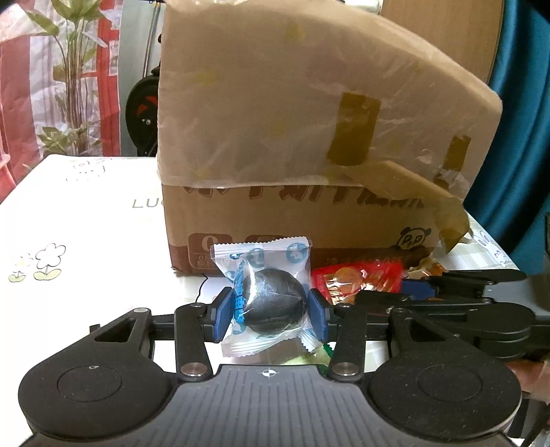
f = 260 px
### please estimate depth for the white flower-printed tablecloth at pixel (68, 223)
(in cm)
Approx. 24.1 cm

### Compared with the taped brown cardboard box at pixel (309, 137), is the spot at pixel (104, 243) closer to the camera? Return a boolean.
False

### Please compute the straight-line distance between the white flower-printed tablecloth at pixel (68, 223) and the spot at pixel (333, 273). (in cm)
Approx. 30.8 cm

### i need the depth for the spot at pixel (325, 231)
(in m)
Approx. 0.213 m

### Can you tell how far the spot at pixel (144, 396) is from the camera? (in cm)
Approx. 4.6 cm

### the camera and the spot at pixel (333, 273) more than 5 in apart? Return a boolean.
True

